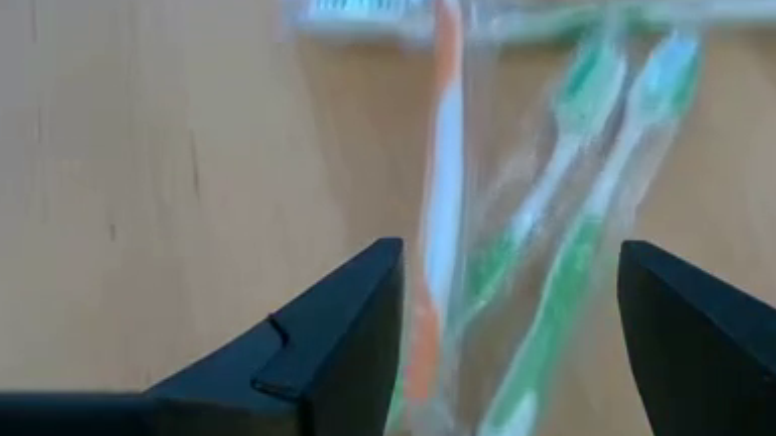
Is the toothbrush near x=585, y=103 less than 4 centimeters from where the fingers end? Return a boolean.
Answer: false
